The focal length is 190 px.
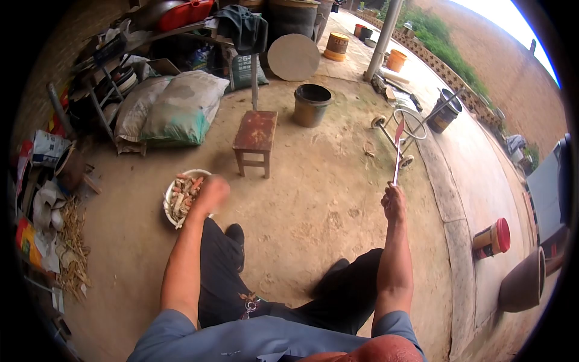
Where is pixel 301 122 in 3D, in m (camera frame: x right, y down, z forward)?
(0.079, -0.443, 1.333)

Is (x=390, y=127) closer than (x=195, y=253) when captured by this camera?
No

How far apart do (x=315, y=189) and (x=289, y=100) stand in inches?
35.34

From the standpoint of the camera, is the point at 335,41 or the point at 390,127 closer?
the point at 390,127

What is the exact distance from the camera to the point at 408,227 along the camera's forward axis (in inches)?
41.96

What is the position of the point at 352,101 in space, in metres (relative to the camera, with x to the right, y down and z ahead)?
(0.604, -0.794, 1.635)

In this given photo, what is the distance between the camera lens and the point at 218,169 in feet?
3.65

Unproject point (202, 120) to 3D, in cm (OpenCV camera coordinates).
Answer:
(-57.3, -40.2, 106.6)

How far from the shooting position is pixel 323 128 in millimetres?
1374

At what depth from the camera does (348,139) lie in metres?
1.35

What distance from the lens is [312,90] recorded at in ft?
4.16

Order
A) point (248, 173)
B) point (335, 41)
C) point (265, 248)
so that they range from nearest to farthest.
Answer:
point (265, 248) → point (248, 173) → point (335, 41)

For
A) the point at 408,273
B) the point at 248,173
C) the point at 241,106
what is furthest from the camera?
the point at 241,106

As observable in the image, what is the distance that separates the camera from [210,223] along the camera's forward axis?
49.1cm

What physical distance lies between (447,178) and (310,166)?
49.79 inches

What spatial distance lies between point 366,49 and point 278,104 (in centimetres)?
252.9

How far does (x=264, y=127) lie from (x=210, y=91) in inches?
23.95

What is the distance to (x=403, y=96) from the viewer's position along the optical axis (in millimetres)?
1747

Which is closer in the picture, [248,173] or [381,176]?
[248,173]

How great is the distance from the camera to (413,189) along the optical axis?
1187 millimetres

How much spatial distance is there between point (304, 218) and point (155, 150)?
1.21 meters

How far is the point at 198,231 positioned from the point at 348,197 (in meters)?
0.93

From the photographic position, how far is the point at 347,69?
6.287 feet
